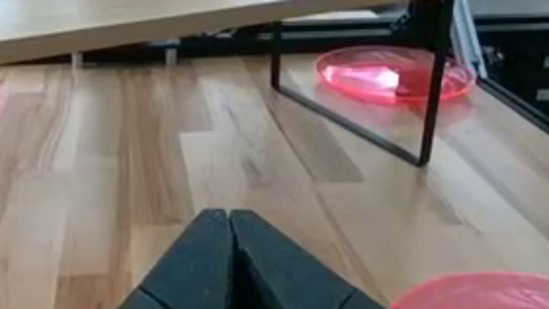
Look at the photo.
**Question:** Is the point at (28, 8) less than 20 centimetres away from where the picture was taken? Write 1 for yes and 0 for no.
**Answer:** 0

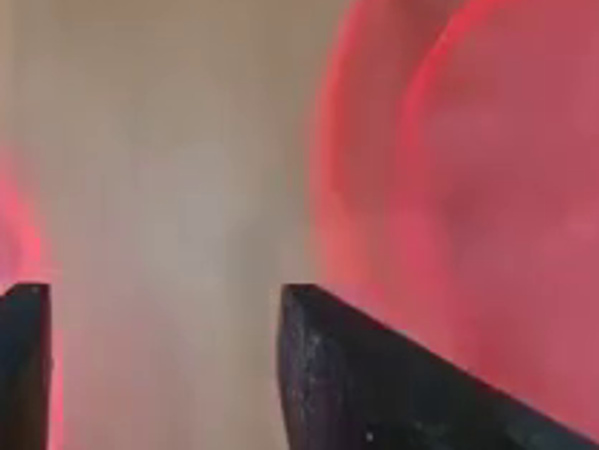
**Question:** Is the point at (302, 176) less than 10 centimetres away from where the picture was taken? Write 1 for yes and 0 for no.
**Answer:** 0

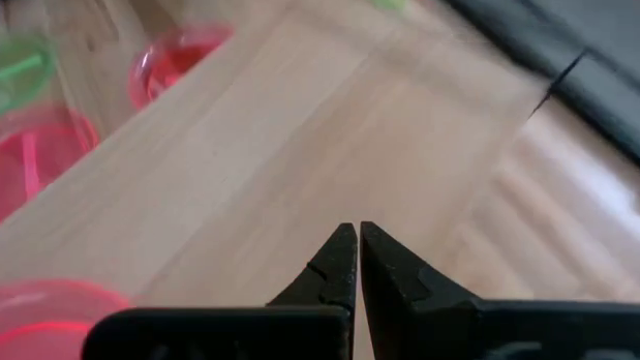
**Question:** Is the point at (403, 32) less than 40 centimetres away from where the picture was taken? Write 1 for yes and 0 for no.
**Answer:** 1

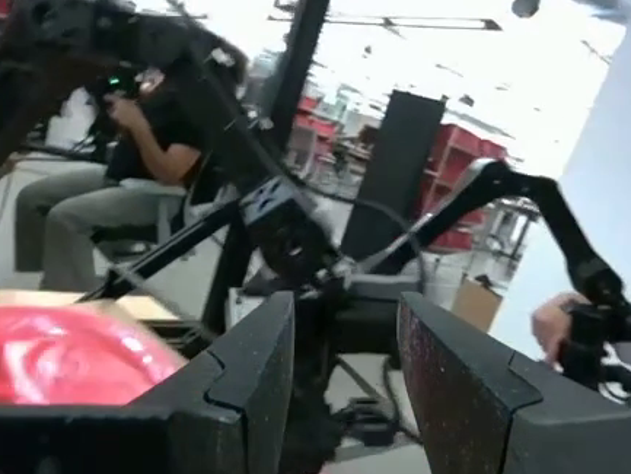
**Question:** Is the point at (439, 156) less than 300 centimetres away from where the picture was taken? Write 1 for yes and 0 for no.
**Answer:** 0

